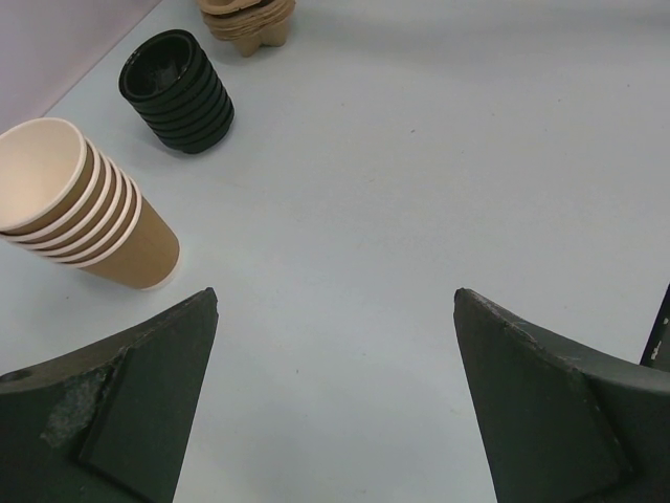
| nearest to cam (the spot at pixel (491, 341)|the spot at pixel (528, 170)) | The spot at pixel (491, 341). |
| shallower of the spot at pixel (416, 415) and the spot at pixel (282, 138) | The spot at pixel (416, 415). |
| the spot at pixel (322, 249) distance from lens | 37.4 centimetres. |
| the spot at pixel (250, 226) depth estimate | 39.8 centimetres. |
